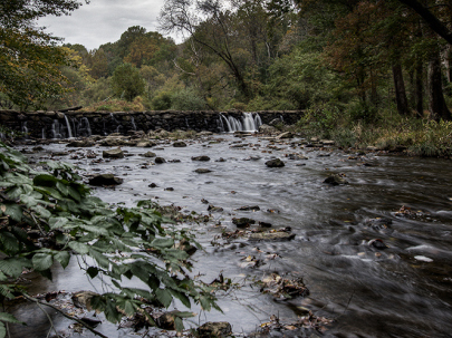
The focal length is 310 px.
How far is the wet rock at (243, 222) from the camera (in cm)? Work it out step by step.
Edges: (232, 222), (255, 221)
Real size ~ 27.3 cm
Size in pixels = sqrt((255 - 232)**2 + (222 - 221)**2) = 23 px
Depth = focal length * real size / size in pixels = 310 * 27.3 / 23 = 368.0 cm
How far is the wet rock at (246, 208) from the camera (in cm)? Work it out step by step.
Edges: (236, 209), (260, 208)
Real size ~ 34.0 cm
Size in pixels = sqrt((260 - 236)**2 + (209 - 208)**2) = 24 px
Depth = focal length * real size / size in pixels = 310 * 34.0 / 24 = 439.2 cm
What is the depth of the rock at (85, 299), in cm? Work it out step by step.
Edges: (71, 298), (96, 294)
Real size ~ 16.8 cm
Size in pixels = sqrt((96 - 71)**2 + (298 - 294)**2) = 25 px
Depth = focal length * real size / size in pixels = 310 * 16.8 / 25 = 208.3 cm
